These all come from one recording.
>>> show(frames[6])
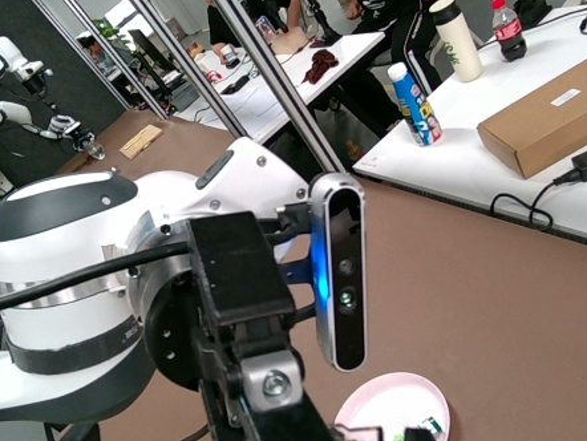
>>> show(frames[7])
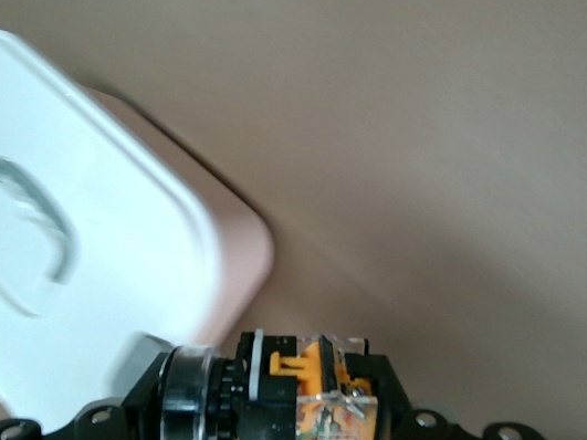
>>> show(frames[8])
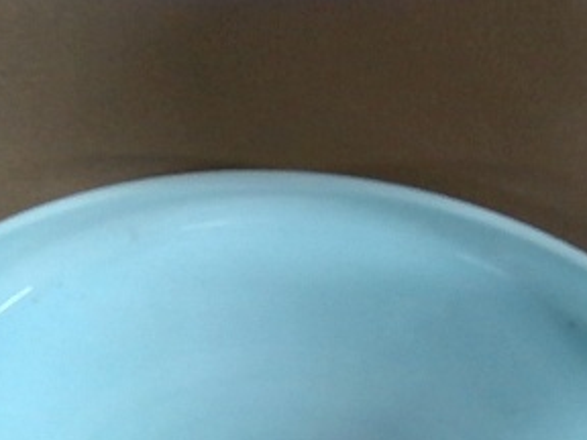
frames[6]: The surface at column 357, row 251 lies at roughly 9.8 inches from the camera.
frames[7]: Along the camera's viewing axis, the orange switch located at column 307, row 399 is 4.8 inches out.
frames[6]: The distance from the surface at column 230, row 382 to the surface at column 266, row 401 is 0.6 inches.
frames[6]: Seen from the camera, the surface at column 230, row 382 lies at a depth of 7.3 inches.
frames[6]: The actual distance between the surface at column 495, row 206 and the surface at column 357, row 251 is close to 31.8 inches.
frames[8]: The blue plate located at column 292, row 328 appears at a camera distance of 5.4 inches.
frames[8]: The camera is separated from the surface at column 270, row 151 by 5.1 inches.
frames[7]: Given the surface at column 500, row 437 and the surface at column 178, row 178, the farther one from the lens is the surface at column 178, row 178.
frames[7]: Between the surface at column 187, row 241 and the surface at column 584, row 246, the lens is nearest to the surface at column 187, row 241.
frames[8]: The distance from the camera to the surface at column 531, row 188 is 5.0 inches.
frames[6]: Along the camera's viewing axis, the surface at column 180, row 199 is 12.1 inches out.
